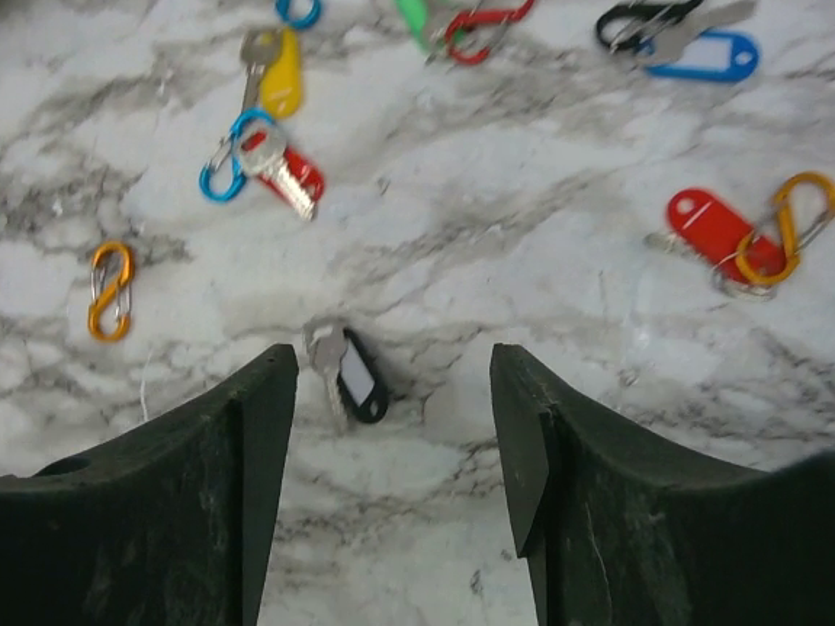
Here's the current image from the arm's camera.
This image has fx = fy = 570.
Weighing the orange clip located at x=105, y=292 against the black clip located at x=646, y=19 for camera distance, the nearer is the black clip.
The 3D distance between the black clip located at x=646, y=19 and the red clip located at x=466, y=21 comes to 7.9 cm.
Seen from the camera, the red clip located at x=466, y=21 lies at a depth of 26.1 cm.
